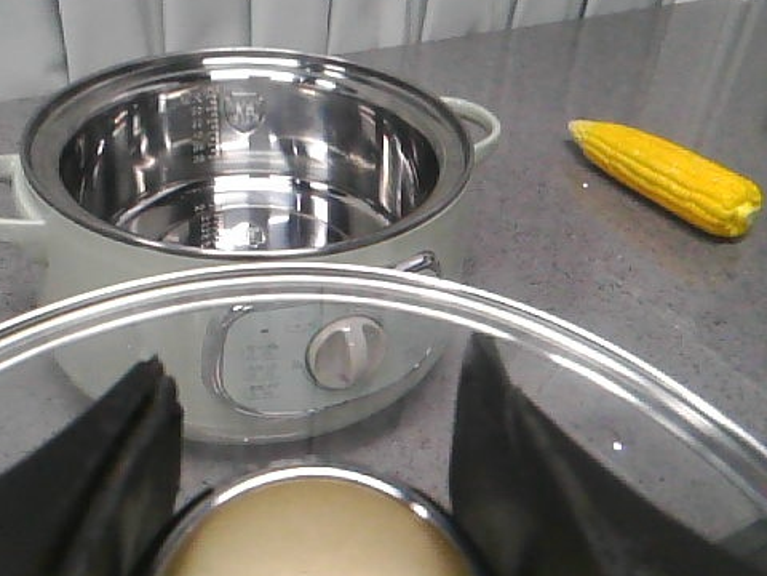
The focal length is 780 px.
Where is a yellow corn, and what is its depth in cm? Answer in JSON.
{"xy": [710, 196], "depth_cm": 58.7}
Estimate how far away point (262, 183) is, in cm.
53.3
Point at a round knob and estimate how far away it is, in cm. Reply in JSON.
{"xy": [349, 348], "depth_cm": 35.6}
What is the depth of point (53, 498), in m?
0.079
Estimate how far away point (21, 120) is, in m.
0.706
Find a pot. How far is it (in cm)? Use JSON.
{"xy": [181, 162], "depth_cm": 51.6}
